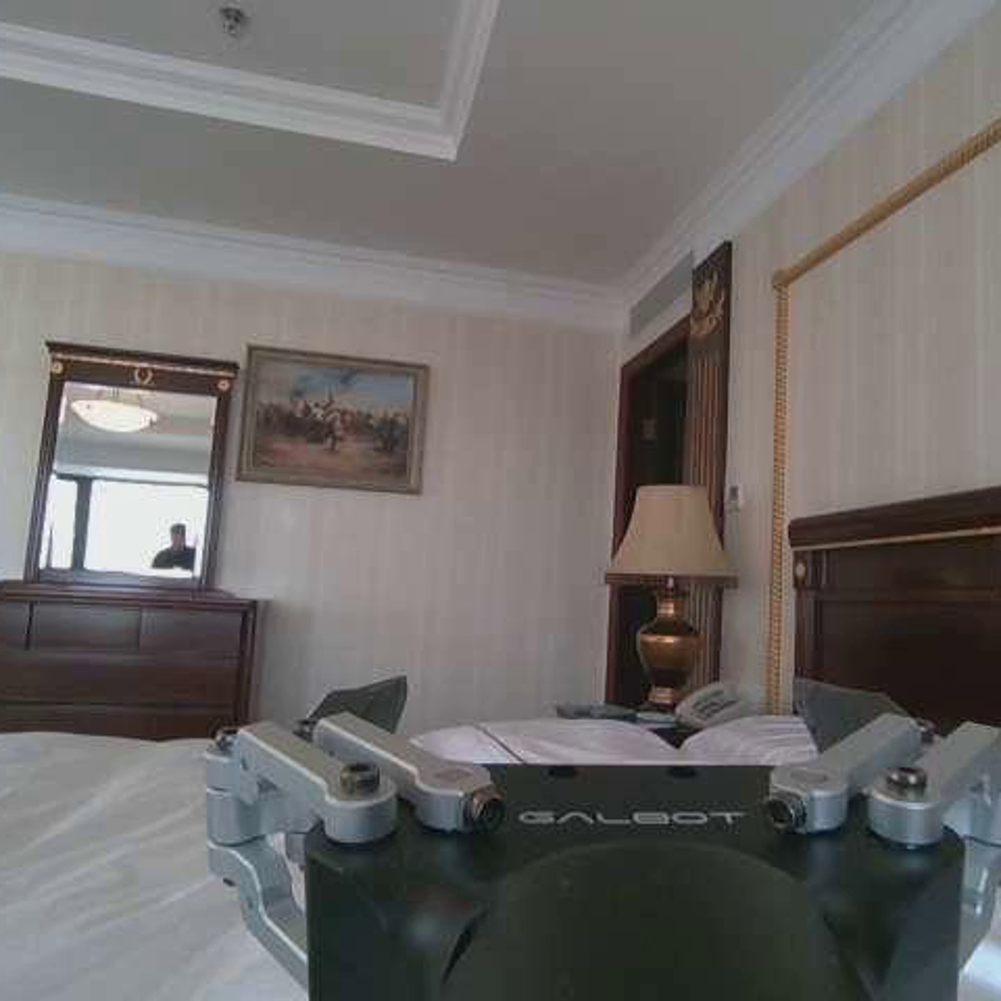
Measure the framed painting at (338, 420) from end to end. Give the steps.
True span ≈ 78.5 cm
Endpoints: (242, 413), (423, 427)
Span in pixels = √((423 − 242)² + (427 − 413)²) = 182 px
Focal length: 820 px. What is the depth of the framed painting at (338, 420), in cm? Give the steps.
Distance from the camera = focal length × true span ÷ span in pixels = 820 × 78.5 ÷ 182 = 353.7 cm
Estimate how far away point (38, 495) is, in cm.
325.8
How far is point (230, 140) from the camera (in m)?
2.865
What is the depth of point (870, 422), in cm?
206.3
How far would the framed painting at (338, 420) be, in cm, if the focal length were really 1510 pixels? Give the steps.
Distance from the camera = focal length × true span ÷ span in pixels = 1510 × 78.5 ÷ 182 = 651.3 cm
